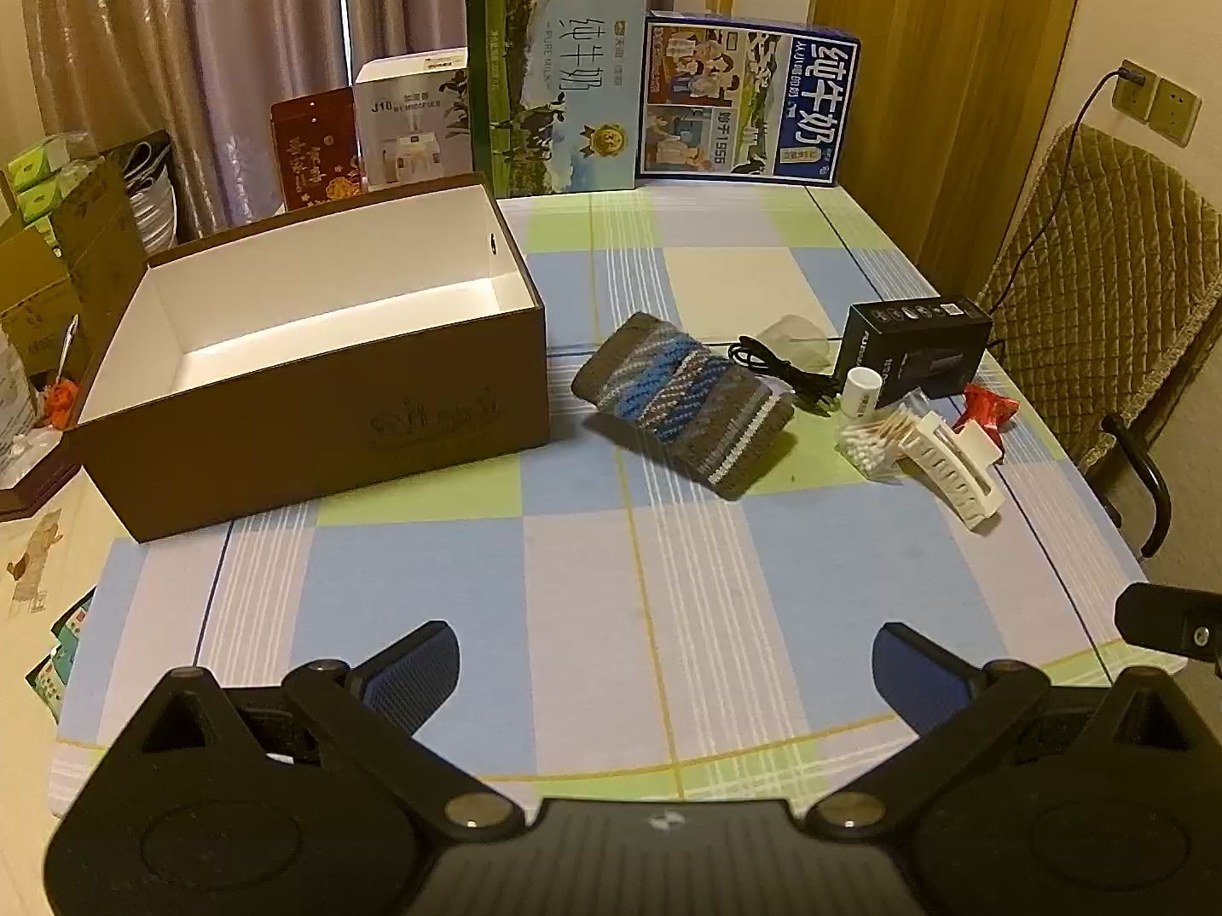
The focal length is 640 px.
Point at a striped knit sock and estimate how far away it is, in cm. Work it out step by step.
Location: (713, 414)
Endpoints: (606, 342), (763, 452)
Size in pixels = √((763 - 606)² + (452 - 342)²) = 192 px
True size ≈ 13.5 cm
Depth = focal length · true size / size in pixels = 640 · 13.5 / 192 = 45.0 cm
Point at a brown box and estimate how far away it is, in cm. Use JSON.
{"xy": [263, 399], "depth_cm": 32.3}
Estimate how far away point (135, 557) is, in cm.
34.2
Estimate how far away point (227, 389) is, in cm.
30.7
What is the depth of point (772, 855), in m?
0.053
